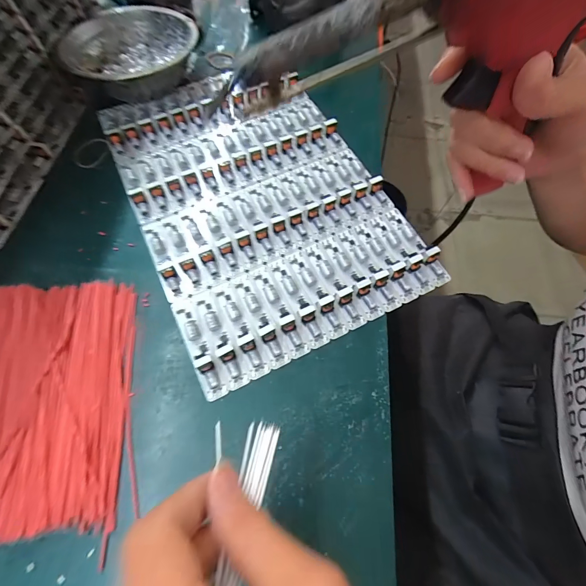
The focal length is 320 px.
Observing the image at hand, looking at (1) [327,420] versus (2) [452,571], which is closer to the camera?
(1) [327,420]

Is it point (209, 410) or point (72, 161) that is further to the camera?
point (72, 161)

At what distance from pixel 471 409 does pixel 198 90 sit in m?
0.424

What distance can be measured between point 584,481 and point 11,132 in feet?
1.641

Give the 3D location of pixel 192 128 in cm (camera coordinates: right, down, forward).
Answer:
(-9.7, -15.9, 31.1)

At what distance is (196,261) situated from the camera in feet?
0.791

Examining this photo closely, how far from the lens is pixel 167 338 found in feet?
0.734

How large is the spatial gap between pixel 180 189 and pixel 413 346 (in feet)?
0.998

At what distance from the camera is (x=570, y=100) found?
164 millimetres

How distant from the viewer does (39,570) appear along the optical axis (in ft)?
0.557

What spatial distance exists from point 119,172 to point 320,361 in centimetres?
24.0

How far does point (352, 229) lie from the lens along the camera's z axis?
26.0cm

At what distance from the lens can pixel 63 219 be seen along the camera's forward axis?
26.8cm

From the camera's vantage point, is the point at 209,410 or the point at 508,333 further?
the point at 508,333

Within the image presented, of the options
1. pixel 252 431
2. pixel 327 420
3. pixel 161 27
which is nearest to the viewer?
pixel 252 431

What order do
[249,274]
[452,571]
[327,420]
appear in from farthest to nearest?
[452,571]
[249,274]
[327,420]

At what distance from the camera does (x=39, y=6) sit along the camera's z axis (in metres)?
0.296

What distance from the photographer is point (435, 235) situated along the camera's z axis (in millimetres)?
1146

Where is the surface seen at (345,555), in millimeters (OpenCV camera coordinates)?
(28, 142, 174)

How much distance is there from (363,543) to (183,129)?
0.354 meters

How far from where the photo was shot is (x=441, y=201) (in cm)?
114.5

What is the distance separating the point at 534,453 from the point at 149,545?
0.314 meters

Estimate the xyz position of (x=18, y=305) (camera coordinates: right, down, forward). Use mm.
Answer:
(-187, 9, 219)
